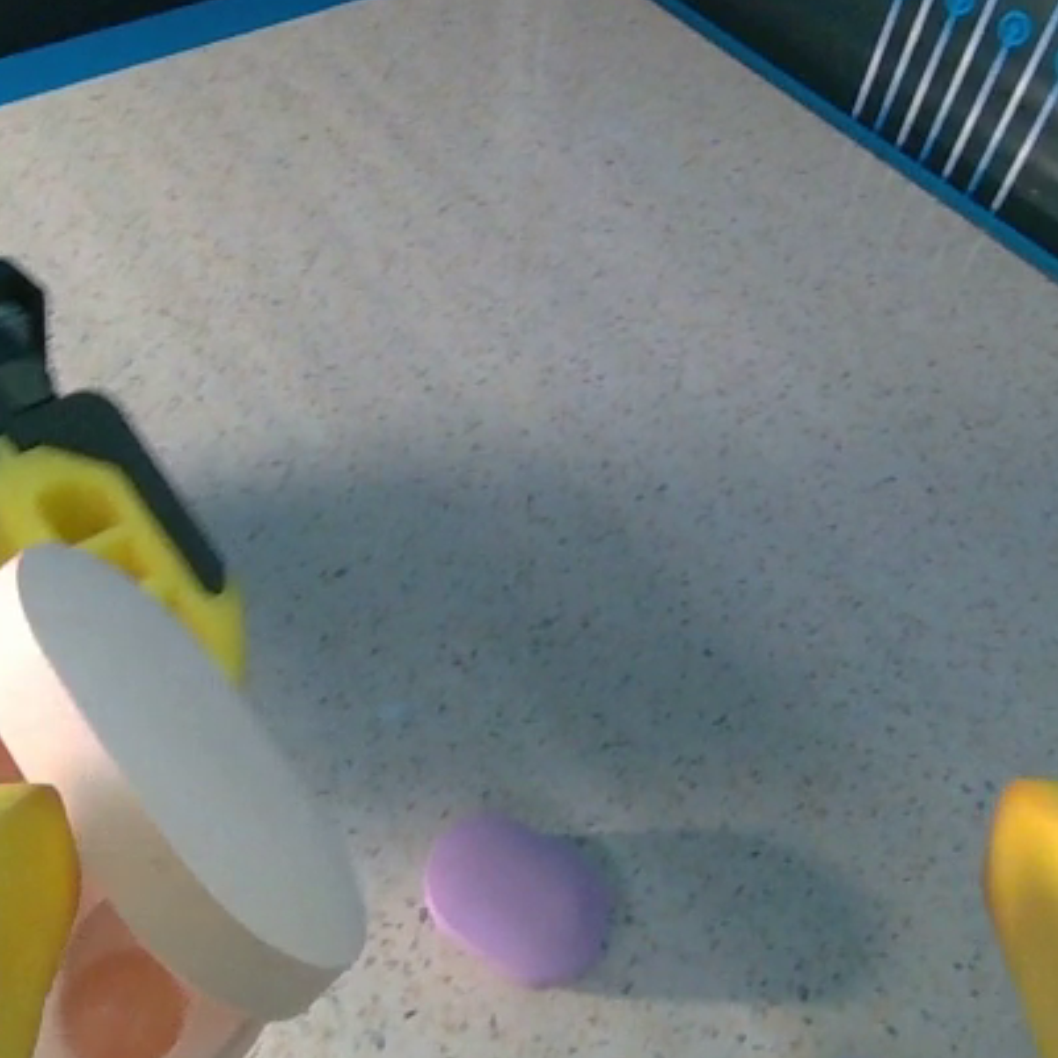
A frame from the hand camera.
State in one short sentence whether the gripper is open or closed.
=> The gripper is open, with its yellow fingertips wide apart.
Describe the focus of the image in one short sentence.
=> The image is somewhat soft, with blurry edges on the objects.
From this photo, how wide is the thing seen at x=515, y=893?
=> approximately 4.2 centimeters
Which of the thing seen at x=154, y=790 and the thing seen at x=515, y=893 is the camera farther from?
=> the thing seen at x=515, y=893
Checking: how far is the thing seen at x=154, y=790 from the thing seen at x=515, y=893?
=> approximately 24.2 centimeters
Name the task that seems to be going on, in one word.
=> Grasping
